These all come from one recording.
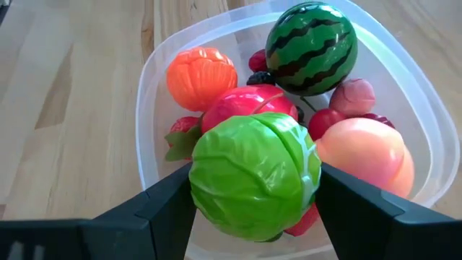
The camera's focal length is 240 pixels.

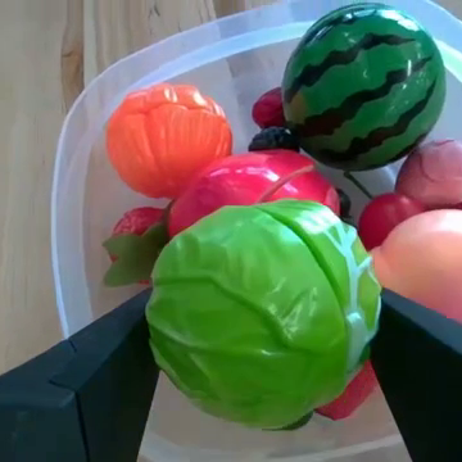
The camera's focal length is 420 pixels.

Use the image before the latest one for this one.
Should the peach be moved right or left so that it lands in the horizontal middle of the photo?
Left
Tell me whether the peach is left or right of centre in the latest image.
Right
